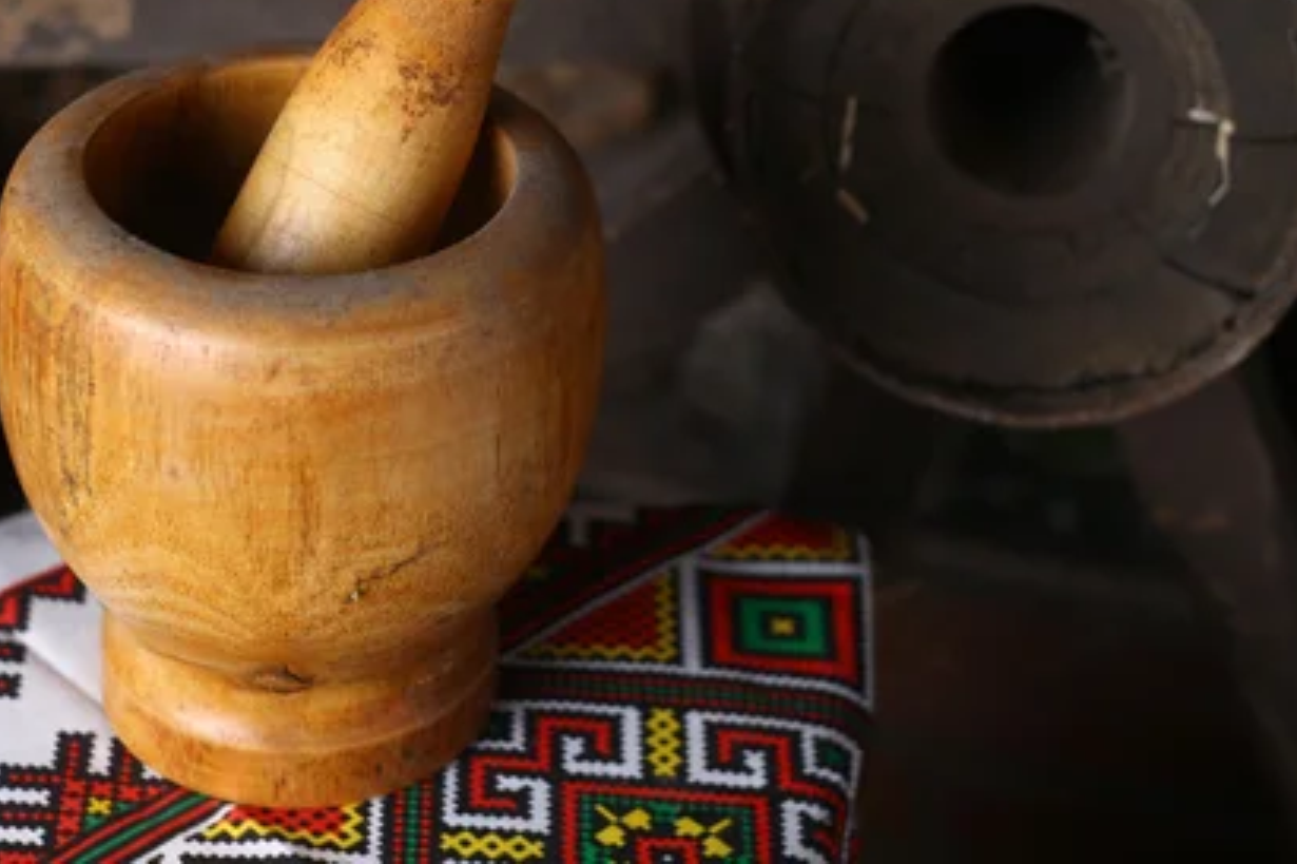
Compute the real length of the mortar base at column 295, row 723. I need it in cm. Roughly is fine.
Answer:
~8 centimeters
